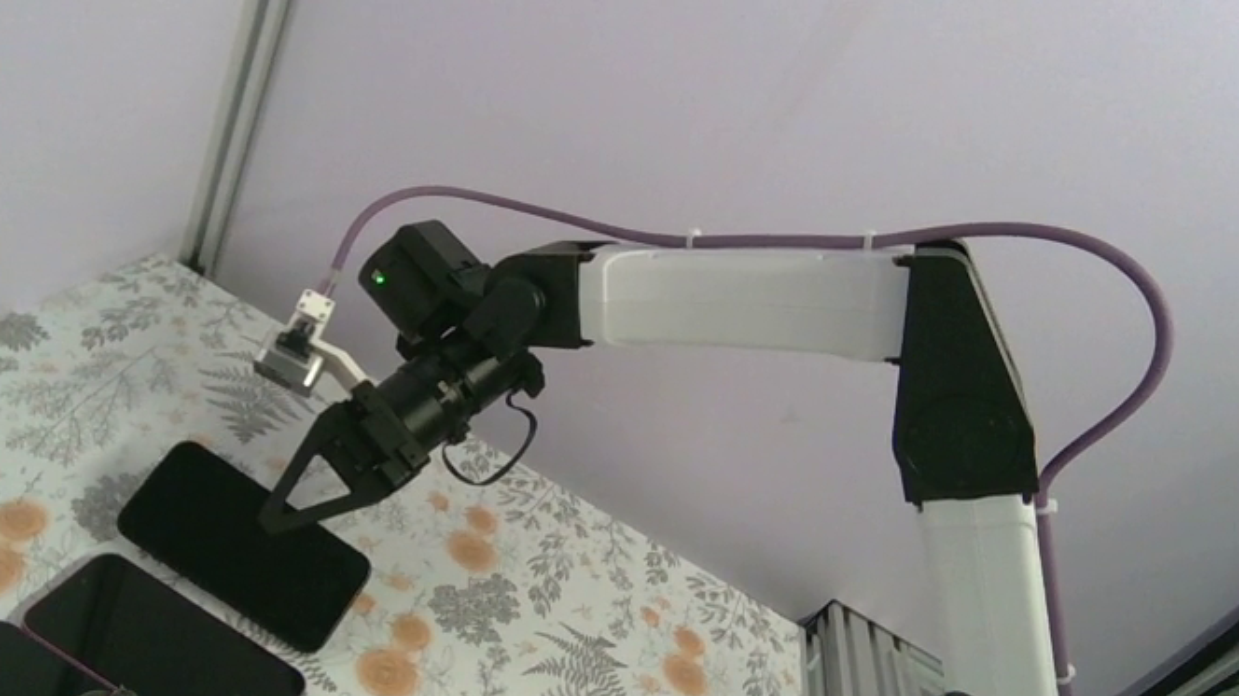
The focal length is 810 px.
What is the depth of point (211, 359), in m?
0.676
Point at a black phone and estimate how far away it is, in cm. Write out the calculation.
Location: (286, 577)
Edge pixels: (147, 480), (343, 612)
Size in the image = √((343 - 147)² + (612 - 480)²) = 236 px
Real size ≈ 15.6 cm
Depth = focal length · real size / size in the image = 810 · 15.6 / 236 = 53.5 cm
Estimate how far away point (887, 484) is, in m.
0.750
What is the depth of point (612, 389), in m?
0.775
